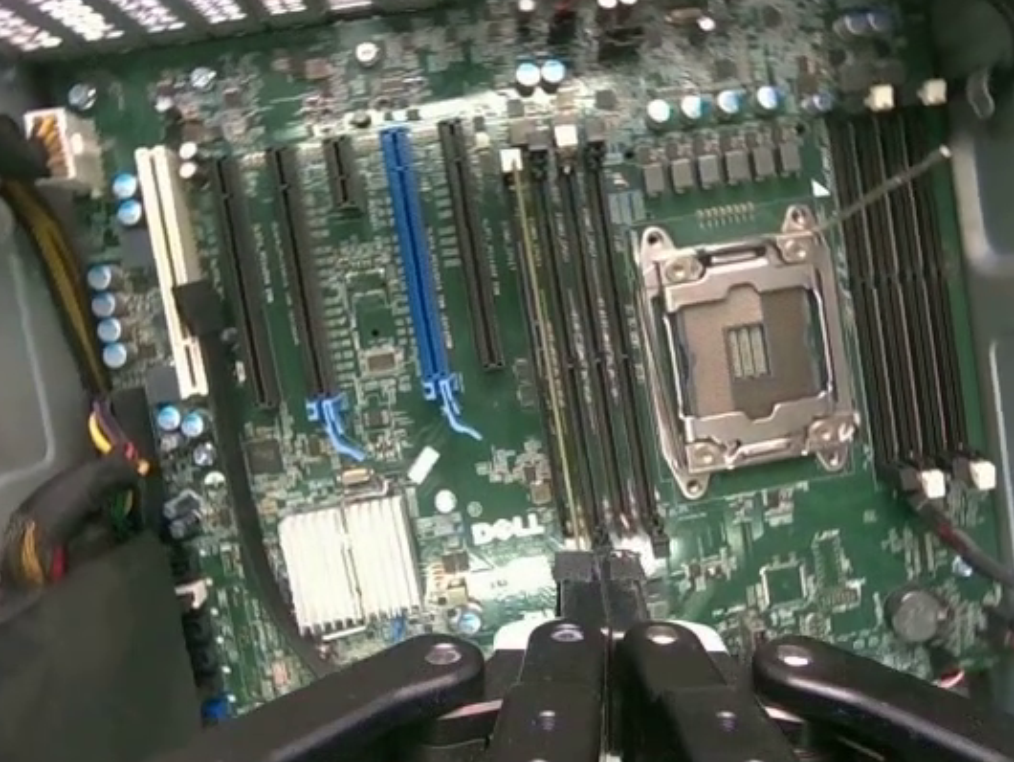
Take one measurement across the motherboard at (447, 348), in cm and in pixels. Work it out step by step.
Actual size ~ 30.6 cm
Edges: (148, 393), (960, 273)
Size in pixels = sqrt((960 - 148)**2 + (393 - 273)**2) = 821 px
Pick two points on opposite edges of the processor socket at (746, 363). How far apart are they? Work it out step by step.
Actual size ~ 8.3 cm
Edges: (728, 243), (762, 462)
Size in pixels = sqrt((762 - 728)**2 + (462 - 243)**2) = 222 px
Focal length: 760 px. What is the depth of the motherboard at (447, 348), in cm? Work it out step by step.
Depth = focal length * actual size / size in pixels = 760 * 30.6 / 821 = 28.3 cm
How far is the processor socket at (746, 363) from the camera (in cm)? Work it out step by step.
Depth = focal length * actual size / size in pixels = 760 * 8.3 / 222 = 28.4 cm
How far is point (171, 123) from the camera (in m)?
0.266
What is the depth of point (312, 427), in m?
0.275
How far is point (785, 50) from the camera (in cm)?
28.3
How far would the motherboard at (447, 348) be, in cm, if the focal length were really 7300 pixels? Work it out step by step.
Depth = focal length * actual size / size in pixels = 7300 * 30.6 / 821 = 272.1 cm
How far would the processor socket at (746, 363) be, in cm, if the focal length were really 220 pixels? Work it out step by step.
Depth = focal length * actual size / size in pixels = 220 * 8.3 / 222 = 8.2 cm
